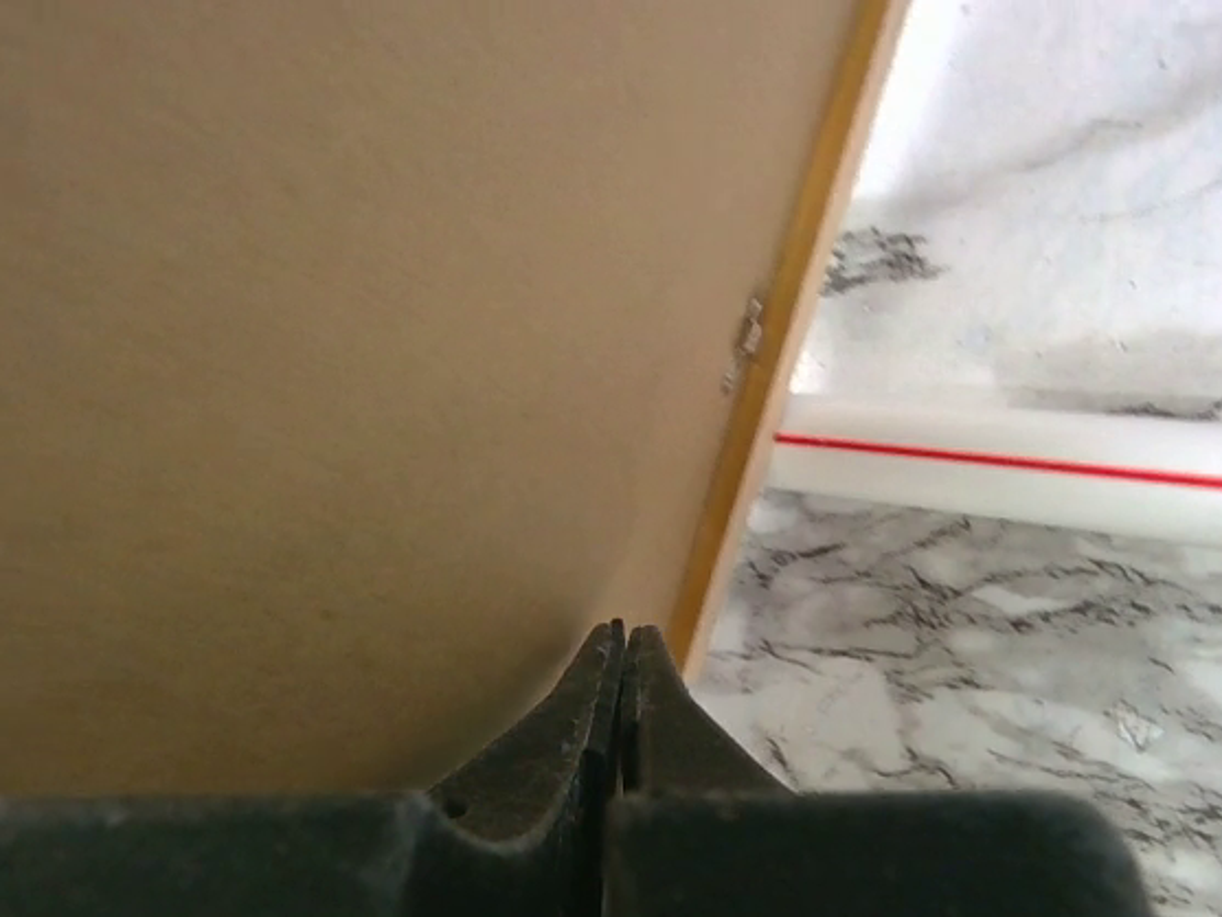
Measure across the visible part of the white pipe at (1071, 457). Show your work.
Actual span ≈ 2.2 cm
Edges: (1063, 524), (1077, 416)
Span in pixels = √((1077 − 1063)² + (524 − 416)²) = 109 px
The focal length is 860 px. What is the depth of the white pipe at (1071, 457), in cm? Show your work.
Depth = focal length × actual span ÷ span in pixels = 860 × 2.2 ÷ 109 = 17.4 cm
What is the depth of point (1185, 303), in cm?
18.4
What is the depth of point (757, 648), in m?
0.243
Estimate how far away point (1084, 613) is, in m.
0.197
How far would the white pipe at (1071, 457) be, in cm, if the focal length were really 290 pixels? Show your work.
Depth = focal length × actual span ÷ span in pixels = 290 × 2.2 ÷ 109 = 5.9 cm
